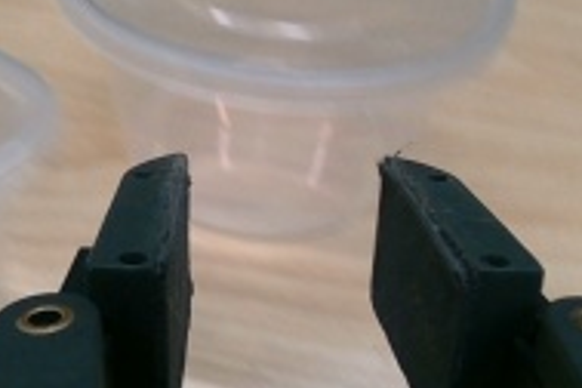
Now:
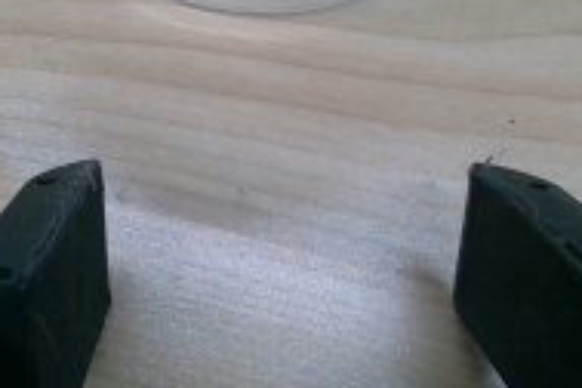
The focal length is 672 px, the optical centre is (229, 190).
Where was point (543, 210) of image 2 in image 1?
on the gripper
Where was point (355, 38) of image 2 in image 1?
[331, 256]
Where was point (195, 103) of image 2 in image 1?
[219, 301]
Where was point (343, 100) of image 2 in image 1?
[323, 300]
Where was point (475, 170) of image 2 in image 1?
on the gripper
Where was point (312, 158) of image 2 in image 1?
[302, 342]
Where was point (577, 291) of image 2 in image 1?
on the gripper
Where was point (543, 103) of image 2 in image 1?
hidden
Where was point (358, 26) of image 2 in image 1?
[333, 247]
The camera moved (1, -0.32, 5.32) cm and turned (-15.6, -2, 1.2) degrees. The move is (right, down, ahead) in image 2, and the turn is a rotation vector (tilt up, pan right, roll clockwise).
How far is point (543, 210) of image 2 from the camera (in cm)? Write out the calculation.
In image 1: it moves with the camera, so can't triangulate
Estimated depth ≈ 7.9 cm
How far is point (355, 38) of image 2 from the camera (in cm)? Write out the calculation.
In image 1: (331, 256)
Lens distortion: small
With the camera's turn undone = (331, 256) rotated by (15.6, 2, -1.2) degrees = (356, 69)
Shift in y = 69 - 38 = 31 px
Pixels from centre = 69 - 190 = -121 px
Depth = (focal length × move down - pixels from centre × move ahead) / shift = (672 × (-0.32) - (-121) × 5.32) / 31 = (-215.04 - (-643.72)) / 31 = 428.68 / 31 = 13.8 cm
